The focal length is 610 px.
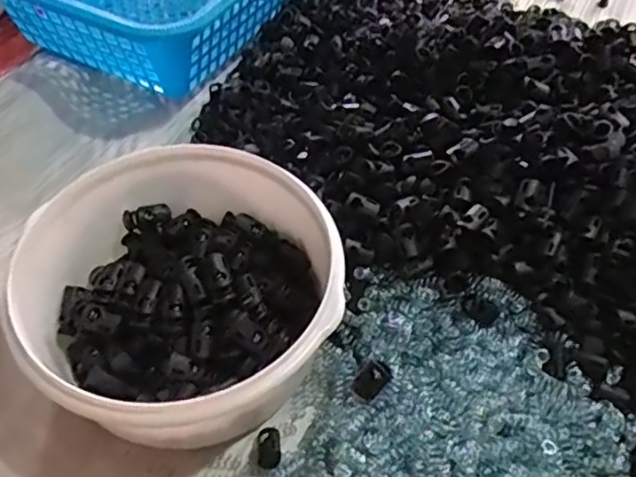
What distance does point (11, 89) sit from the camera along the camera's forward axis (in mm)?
469

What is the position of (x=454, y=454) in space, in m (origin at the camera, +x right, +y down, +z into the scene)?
(0.065, 0.104, 0.291)

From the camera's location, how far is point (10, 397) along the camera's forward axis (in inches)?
13.20

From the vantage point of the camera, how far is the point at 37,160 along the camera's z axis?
0.436m

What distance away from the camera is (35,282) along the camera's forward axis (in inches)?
12.50

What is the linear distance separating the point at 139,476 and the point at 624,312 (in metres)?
0.262

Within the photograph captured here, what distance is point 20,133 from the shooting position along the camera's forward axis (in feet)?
1.449

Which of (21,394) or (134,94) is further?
(134,94)

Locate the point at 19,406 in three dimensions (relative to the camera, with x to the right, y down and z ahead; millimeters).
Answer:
(-163, 92, 333)

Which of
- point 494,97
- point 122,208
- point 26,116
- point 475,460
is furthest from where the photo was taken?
point 26,116

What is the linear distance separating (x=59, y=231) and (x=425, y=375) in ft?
0.686

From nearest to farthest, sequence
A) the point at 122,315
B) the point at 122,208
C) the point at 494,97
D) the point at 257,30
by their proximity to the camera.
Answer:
the point at 122,315 < the point at 122,208 < the point at 494,97 < the point at 257,30

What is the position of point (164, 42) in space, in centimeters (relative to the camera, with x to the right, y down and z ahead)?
(-10.8, -13.8, 42.7)

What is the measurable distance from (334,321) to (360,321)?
5.4 centimetres

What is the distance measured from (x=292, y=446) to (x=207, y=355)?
67mm

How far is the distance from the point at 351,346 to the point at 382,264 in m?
0.051

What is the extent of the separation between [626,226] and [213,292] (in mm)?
224

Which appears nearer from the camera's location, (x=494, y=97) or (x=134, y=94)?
(x=494, y=97)

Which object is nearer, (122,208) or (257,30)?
(122,208)

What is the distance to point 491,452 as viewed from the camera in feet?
0.957

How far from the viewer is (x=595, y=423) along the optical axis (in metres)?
0.301

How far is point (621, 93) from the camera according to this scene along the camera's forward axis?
394mm

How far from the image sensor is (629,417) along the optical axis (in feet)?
0.999
